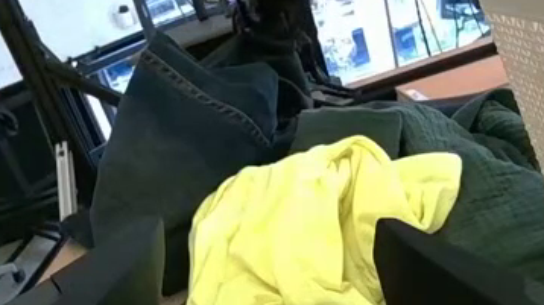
[request] Has pixel (518, 213) got more than 36 centimetres of space between it and the camera? Return a boolean.
[reply] False
[request] Has pixel (205, 201) got more than 19 centimetres of space between it and the camera? Return a boolean.
[reply] True
[request] Has pixel (354, 284) got more than 10 centimetres of space between it and the camera? Return a boolean.
[reply] True
[request] Has pixel (254, 220) got more than 50 centimetres of space between it and the camera? Return a boolean.
[reply] False
[request] Has pixel (216, 235) got more than 51 centimetres of space between it and the camera? Return a boolean.
[reply] False
